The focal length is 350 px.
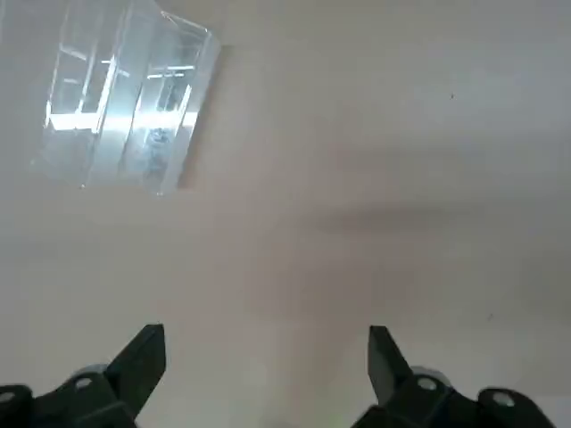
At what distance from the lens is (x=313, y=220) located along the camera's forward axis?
22.80 inches

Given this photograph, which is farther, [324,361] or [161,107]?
[324,361]

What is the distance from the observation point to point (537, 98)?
0.538m

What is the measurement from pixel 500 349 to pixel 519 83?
0.460 metres

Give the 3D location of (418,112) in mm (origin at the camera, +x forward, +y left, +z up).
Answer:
(543, -208, 168)

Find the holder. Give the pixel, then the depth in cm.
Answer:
[126,107], 54.0 cm

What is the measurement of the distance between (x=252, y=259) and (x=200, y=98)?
0.897 feet

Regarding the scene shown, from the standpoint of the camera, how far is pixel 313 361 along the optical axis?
0.630 metres

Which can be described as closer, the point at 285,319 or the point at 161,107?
the point at 161,107

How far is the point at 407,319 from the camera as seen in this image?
24.14 inches

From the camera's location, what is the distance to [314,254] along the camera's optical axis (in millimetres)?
591

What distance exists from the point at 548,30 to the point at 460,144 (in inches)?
7.94

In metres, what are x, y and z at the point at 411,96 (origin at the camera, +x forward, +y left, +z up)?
(0.538, -0.195, 0.191)

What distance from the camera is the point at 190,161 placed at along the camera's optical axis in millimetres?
560

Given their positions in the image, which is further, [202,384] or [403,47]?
[202,384]

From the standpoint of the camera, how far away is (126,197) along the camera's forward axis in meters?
0.572

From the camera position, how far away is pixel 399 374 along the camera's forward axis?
11.2 centimetres

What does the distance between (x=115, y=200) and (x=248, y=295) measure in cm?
27.6
